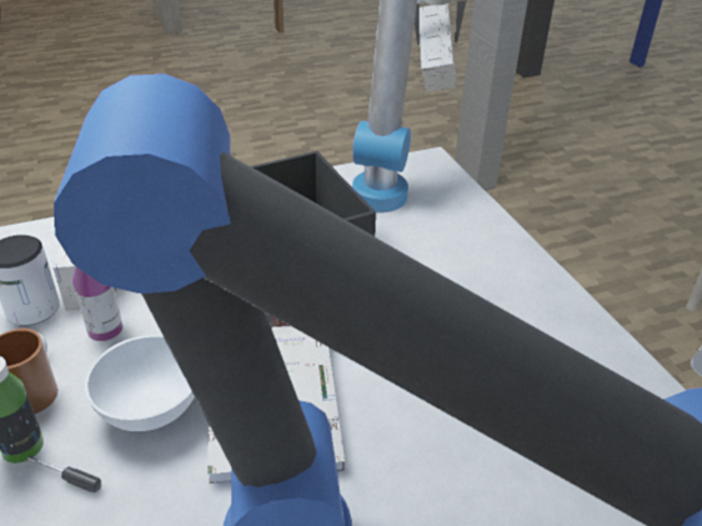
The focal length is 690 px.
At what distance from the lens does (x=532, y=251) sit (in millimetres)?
1118

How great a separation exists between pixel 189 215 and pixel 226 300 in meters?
0.09

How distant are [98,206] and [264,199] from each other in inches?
3.70

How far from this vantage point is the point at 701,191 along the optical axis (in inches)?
96.03

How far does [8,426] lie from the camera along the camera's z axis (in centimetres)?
75.0

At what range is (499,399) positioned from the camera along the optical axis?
1.345 feet

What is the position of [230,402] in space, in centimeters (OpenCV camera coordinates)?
(-9.1, 10.5, 52.1)

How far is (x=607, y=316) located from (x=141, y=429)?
653mm

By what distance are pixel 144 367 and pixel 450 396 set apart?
22.35 inches

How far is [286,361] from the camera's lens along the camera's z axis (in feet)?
2.93

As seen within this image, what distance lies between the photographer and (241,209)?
40.4 cm

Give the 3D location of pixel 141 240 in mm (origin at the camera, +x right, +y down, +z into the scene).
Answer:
(-122, -13, 400)

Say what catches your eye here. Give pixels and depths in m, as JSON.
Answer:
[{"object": "screwdriver", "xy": [75, 476], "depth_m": 0.758}, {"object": "bottle", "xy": [98, 307], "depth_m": 0.904}, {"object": "can", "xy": [23, 279], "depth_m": 0.911}, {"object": "box", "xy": [436, 48], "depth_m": 1.469}]

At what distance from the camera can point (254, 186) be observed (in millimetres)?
414

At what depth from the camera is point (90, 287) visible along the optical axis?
2.896 ft
